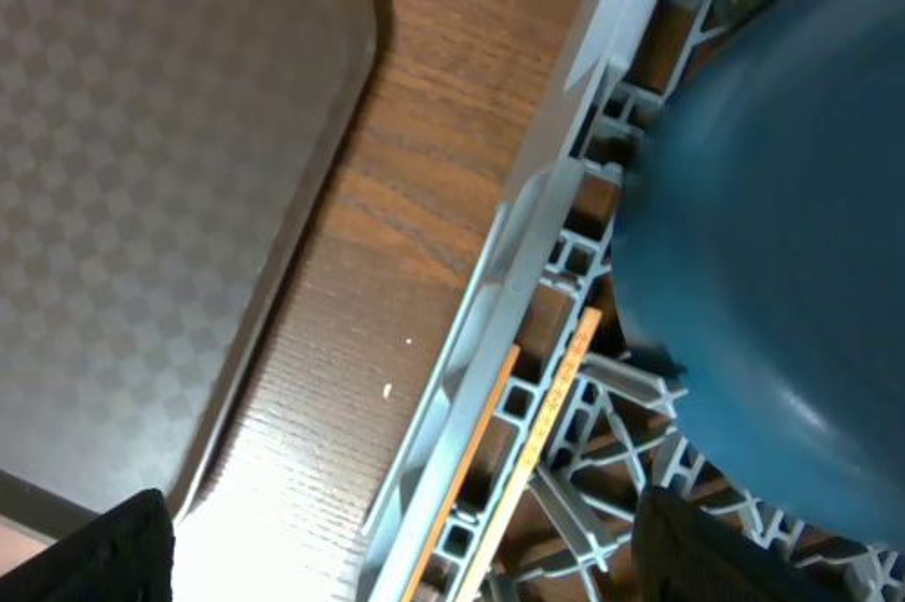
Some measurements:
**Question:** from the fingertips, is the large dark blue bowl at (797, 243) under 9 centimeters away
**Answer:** No

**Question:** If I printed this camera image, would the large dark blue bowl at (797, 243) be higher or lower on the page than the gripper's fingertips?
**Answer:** Higher

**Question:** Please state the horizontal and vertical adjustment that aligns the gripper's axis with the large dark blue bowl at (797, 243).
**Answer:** 11.6 centimeters right, then 2.3 centimeters up

